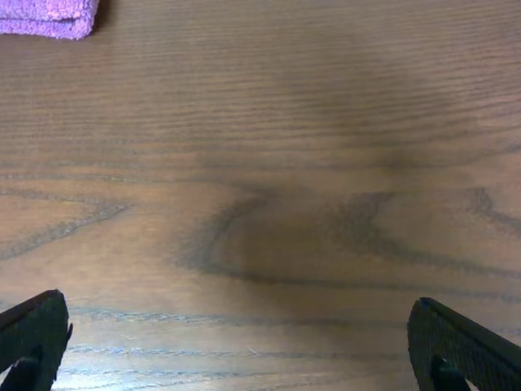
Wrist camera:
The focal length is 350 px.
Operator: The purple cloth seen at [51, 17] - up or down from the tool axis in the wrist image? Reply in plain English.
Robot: It has to go up to point at the purple cloth seen at [51, 17].
